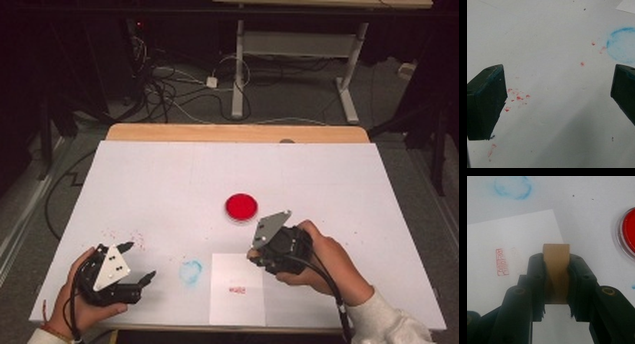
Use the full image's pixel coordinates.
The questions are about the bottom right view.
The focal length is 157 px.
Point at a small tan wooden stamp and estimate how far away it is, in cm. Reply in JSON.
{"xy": [556, 279], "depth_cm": 9.8}
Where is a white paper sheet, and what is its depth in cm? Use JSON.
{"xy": [475, 295], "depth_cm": 17.0}
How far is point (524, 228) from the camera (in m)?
0.196
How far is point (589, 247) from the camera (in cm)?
20.5
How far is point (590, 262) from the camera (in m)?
0.201
